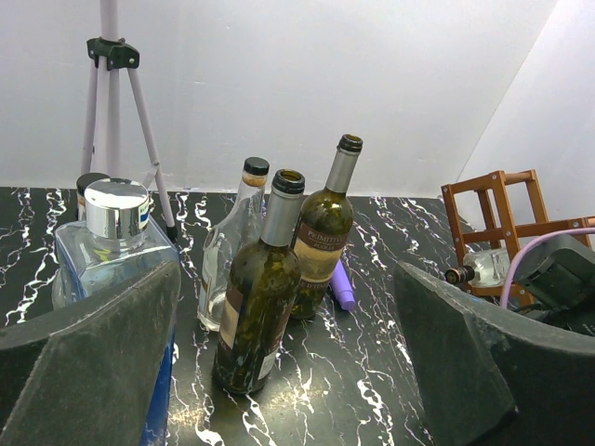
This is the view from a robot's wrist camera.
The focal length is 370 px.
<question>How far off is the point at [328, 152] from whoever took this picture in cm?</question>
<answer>Approximately 88.7 centimetres.</answer>
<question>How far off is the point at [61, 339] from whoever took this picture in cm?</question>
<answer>Approximately 7.1 centimetres.</answer>
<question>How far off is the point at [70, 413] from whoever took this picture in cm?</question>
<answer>Approximately 7.5 centimetres.</answer>
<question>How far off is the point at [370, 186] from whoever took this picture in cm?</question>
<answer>Approximately 99.8 centimetres.</answer>
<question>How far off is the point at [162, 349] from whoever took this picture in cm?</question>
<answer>Approximately 13.0 centimetres.</answer>
